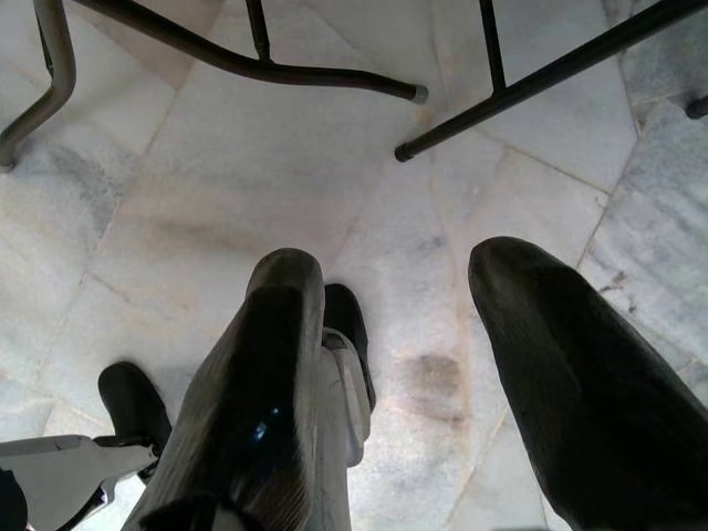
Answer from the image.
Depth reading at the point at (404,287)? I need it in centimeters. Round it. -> 63 centimeters.
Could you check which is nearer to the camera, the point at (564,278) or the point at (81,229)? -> The point at (564,278).
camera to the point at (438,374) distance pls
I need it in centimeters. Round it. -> 63 centimeters.
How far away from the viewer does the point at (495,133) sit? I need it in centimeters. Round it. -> 62 centimeters.
